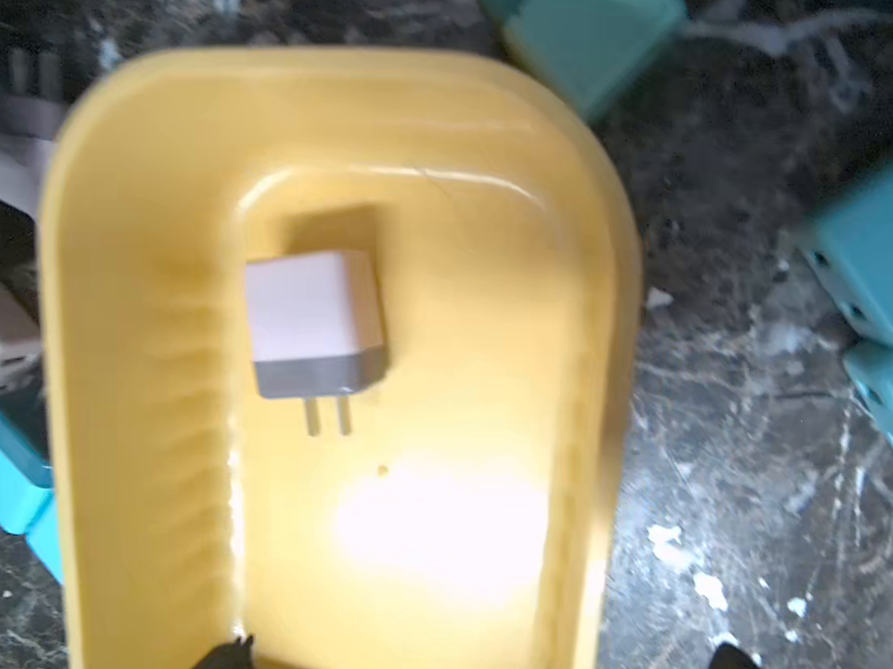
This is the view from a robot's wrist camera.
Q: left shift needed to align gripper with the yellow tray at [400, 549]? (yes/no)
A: yes
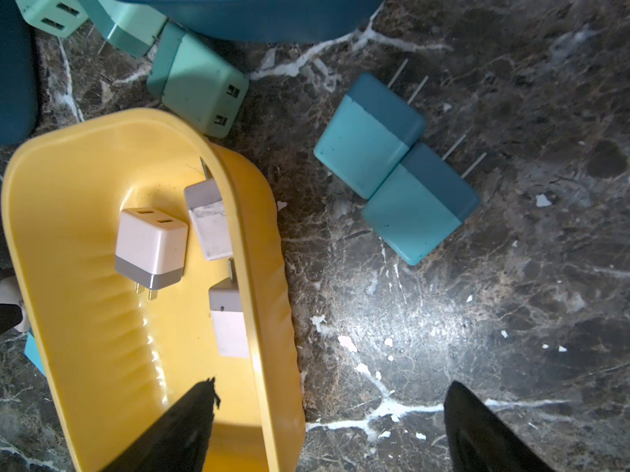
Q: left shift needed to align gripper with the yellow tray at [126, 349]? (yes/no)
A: yes
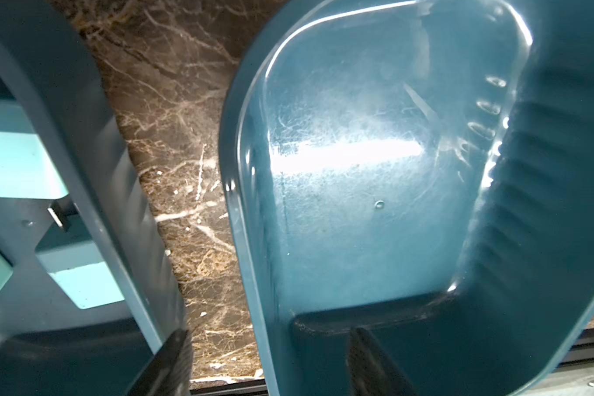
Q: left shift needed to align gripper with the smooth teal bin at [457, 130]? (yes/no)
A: no
